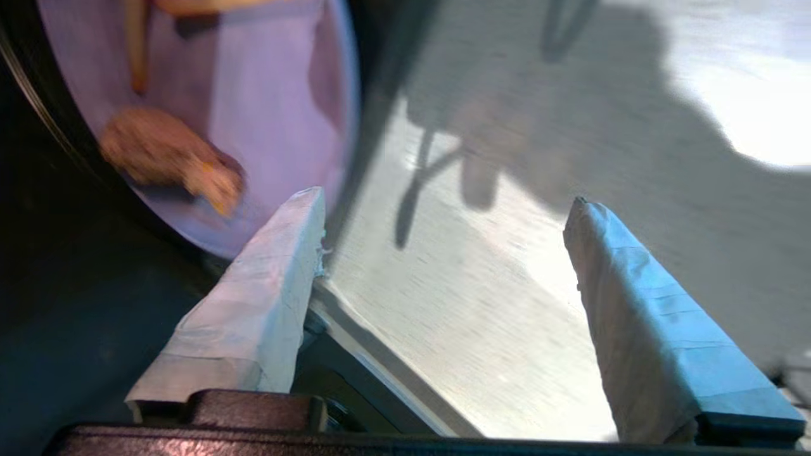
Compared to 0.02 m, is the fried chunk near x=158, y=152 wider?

Yep

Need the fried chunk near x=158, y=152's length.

~8 cm

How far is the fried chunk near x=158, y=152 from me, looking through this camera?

~22 cm

